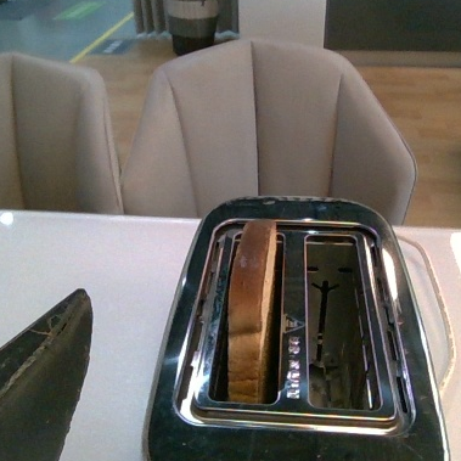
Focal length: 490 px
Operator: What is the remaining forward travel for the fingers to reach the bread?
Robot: Around 14.0 centimeters
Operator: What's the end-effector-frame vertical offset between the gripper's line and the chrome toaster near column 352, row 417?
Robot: 14.1 centimeters down
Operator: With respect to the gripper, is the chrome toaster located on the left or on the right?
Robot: Right
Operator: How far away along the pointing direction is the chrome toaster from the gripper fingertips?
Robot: Around 7.6 centimeters
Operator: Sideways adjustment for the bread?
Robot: 0.7 centimeters to the left
